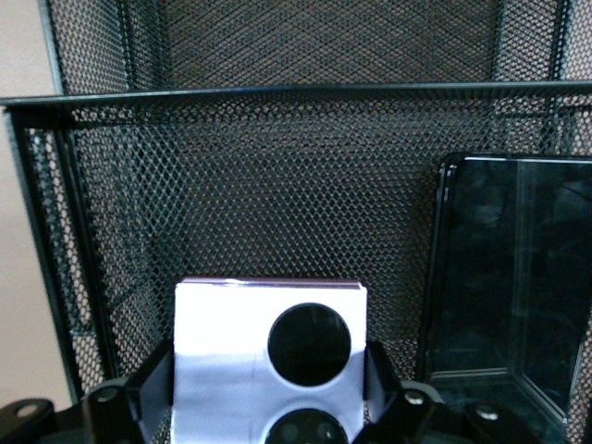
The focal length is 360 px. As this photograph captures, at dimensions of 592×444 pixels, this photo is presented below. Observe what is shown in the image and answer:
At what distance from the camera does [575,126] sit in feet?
0.534

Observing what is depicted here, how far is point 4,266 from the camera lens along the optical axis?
273mm

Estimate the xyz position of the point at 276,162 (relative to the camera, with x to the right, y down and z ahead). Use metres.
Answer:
(-0.017, -0.045, 0.266)

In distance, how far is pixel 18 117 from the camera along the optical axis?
0.358 ft

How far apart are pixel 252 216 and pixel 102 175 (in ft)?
0.426

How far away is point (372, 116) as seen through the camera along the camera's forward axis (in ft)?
0.736

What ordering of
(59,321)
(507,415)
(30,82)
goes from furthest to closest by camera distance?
(30,82), (59,321), (507,415)

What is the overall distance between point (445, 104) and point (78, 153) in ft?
0.453

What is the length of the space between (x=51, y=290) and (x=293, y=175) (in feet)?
0.580

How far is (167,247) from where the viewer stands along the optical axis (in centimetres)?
24.2

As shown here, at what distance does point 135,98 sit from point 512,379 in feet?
0.620

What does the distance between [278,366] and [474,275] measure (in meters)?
0.087

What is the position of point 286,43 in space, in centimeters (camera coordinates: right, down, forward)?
(-0.8, -12.6, 24.8)

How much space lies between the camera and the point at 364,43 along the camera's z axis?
0.251 meters

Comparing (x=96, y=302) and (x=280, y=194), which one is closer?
(x=96, y=302)

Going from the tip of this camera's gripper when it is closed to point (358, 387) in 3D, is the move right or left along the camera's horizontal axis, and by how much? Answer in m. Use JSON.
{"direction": "right", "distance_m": 0.034}

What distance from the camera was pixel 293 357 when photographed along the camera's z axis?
0.442ft

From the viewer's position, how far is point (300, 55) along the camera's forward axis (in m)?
0.251

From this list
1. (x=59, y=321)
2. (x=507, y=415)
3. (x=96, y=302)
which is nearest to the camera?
(x=507, y=415)

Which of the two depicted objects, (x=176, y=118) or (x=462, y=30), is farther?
(x=462, y=30)

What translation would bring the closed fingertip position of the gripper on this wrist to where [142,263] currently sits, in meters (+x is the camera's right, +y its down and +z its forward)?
(-0.076, -0.037, 0.036)

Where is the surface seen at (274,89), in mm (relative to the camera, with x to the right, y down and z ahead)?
(-7, -41, 109)

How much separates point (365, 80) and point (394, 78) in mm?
21

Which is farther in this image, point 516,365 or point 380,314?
point 380,314

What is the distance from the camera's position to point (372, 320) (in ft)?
0.966

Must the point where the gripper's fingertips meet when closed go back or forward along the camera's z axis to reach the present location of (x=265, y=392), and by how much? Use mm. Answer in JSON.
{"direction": "back", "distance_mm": 30}

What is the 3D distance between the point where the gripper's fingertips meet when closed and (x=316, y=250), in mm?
126
